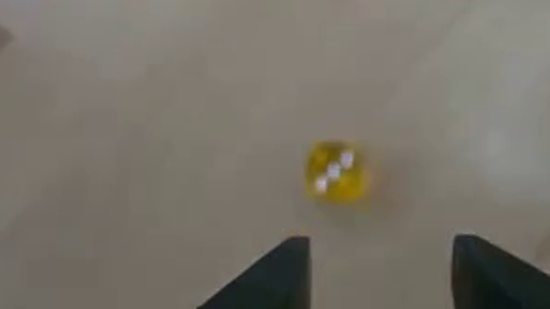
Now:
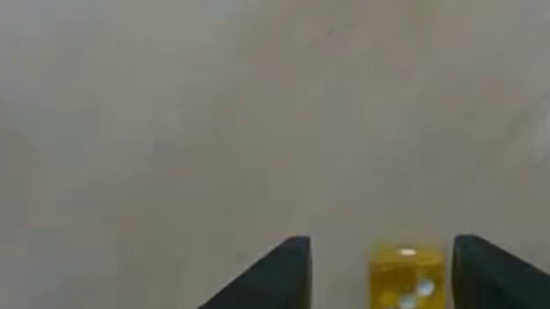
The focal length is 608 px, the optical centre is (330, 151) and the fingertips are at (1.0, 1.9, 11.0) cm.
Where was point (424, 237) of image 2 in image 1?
[349, 136]
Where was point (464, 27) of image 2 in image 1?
out of view
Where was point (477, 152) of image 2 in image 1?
[386, 76]
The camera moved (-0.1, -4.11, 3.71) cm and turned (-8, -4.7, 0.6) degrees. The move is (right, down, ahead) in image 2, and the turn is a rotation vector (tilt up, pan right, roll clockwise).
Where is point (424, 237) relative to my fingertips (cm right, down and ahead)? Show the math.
In image 1: (349, 136)
Lens distortion: small
Without the rotation = (349, 136) rotated by (8, 4.7, -0.6) degrees = (399, 49)
Shift in y = 49 - 237 = -188 px
Pixels from centre = 49 - 151 = -102 px
Depth = (focal length * move down - pixels from centre * move ahead) / shift = (608 * (-4.11) - (-102) * 3.71) / (-188) = (-2498.88 - (-378.42)) / (-188) = -2120.46 / (-188) = 11.3 cm
Right of the camera = (x - centre x) * depth / focal length = (424 - 330) * 11.3 / 608 = 1.7 cm
Down from the camera = (y - centre y) * depth / focal length = (237 - 151) * 11.3 / 608 = 1.6 cm
Offset = (right, down, depth) - fingertips = (1.7, 1.6, 11.3) - (1.0, 1.9, 11.0) = (0.7, -0.3, 0.3) cm
Between the fingers? yes
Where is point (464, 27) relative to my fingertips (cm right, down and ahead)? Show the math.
In image 1: out of view, so can't triangulate
Depth by eye ~ 11.0 cm
Right of the camera = (x - centre x) * depth / focal length = (464 - 330) * 11.0 / 608 = 2.4 cm
Down from the camera = (y - centre y) * depth / focal length = (27 - 151) * 11.0 / 608 = -2.2 cm
Offset = (right, down, depth) - fingertips = (2.4, -2.2, 11.0) - (1.0, 1.9, 11.0) = (1.4, -4.1, 0.0) cm
Between the fingers? no
